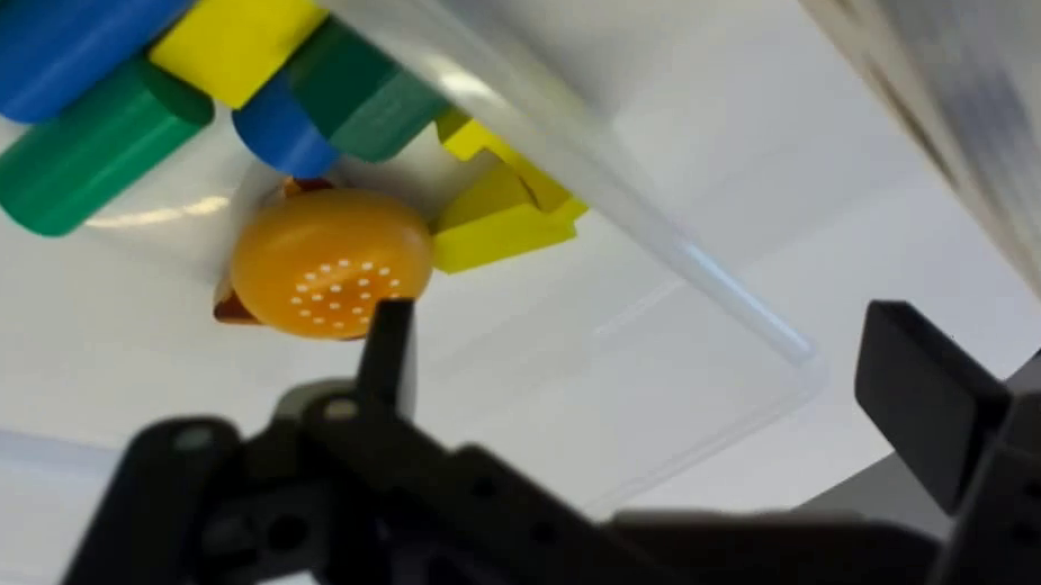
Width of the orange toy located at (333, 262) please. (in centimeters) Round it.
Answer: 7
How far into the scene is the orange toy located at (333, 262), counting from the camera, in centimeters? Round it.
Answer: 26
